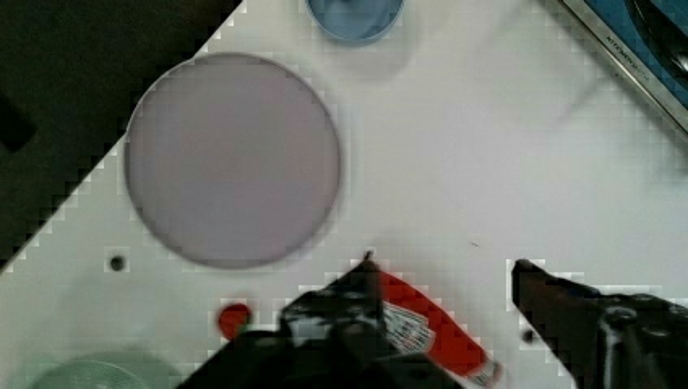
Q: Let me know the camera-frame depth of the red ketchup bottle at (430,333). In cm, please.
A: 51.3 centimetres
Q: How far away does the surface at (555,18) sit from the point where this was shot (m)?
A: 0.516 metres
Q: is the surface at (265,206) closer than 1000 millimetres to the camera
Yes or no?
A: yes
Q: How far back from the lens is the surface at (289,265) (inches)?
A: 20.7 inches
